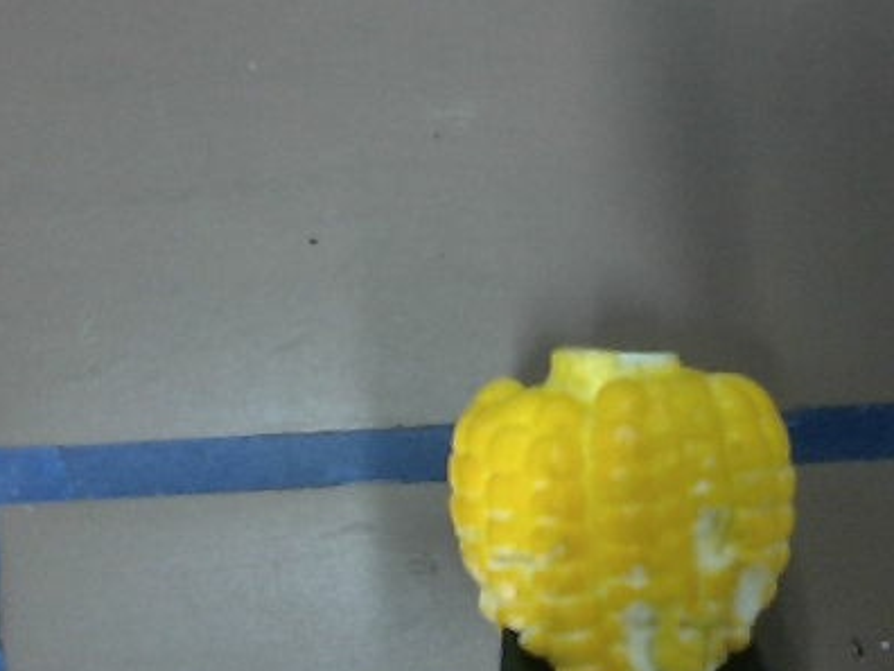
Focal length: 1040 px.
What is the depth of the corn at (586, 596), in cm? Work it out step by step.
Actual size ≈ 4.2 cm
Edge pixels: (479, 596), (773, 596)
Size in pixels = 773 - 479 = 294 px
Distance from the camera = focal length · actual size / size in pixels = 1040 · 4.2 / 294 = 14.9 cm
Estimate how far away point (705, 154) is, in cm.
18.8
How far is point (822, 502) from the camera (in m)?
0.187
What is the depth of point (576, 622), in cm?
14.0
